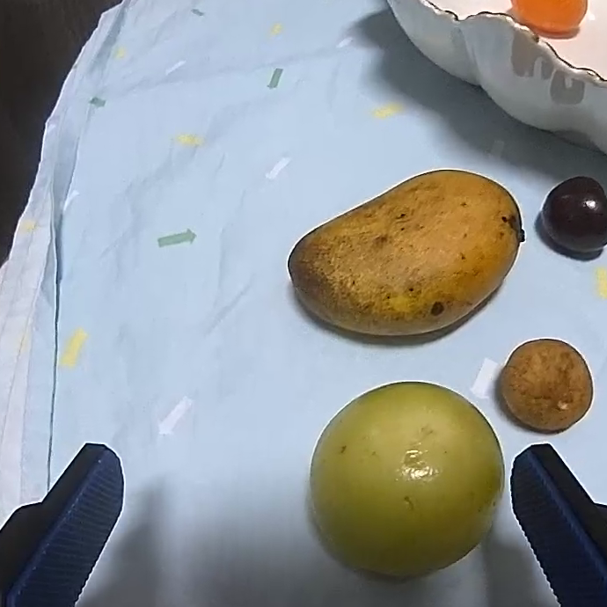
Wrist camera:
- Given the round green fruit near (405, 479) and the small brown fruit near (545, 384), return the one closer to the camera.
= round green fruit
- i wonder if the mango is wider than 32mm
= yep
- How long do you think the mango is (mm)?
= 73
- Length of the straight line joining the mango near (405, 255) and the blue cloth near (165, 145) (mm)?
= 137
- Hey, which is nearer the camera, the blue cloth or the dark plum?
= dark plum
